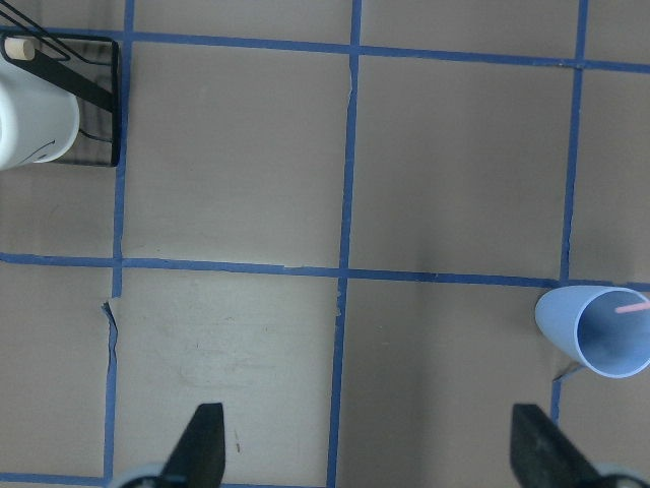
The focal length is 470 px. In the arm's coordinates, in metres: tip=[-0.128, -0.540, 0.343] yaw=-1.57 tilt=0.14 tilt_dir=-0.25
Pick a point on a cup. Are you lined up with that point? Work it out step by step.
Cup: pixel (576, 317)
Spot straight below the gripper: (331, 306)
Gap right in the image ≈ 0.216 m
Gap up in the image ≈ -0.005 m
Image right, in the arm's axes = (cos(yaw), sin(yaw)) = (cos(-1.57), sin(-1.57)) = (0.001, -1.000)
Image up, in the arm's axes = (-sin(yaw), cos(yaw)) = (1.000, 0.001)
Move = gap right × image right + gap up × image up = 0.216 × (0.001, -1.000) + (-0.005) × (1.000, 0.001) = (-0.005, -0.216) m
Goal = tip + move = (-0.128, -0.540) + (-0.005, -0.216) = (-0.133, -0.756) m
Distance to move = √((-0.005)² + (-0.216)²) = 0.216 m
Lined up (within 0.02 m)? 0.216 ≥ 0.02, so no
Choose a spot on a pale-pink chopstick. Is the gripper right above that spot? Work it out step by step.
Pale-pink chopstick: pixel (626, 310)
Spot straight below the gripper: (331, 306)
Gap right in the image ≈ 0.281 m
Gap up in the image ≈ -0.004 m
Image right, in the arm's axes = (cos(yaw), sin(yaw)) = (cos(-1.57), sin(-1.57)) = (0.001, -1.000)
Image up, in the arm's axes = (-sin(yaw), cos(yaw)) = (1.000, 0.001)
Move = gap right × image right + gap up × image up = 0.281 × (0.001, -1.000) + (-0.004) × (1.000, 0.001) = (-0.004, -0.281) m
Goal = tip + move = (-0.128, -0.540) + (-0.004, -0.281) = (-0.132, -0.821) m
Distance to move = √((-0.004)² + (-0.281)²) = 0.281 m
Lined up (within 0.02 m)? 0.281 ≥ 0.02, so no
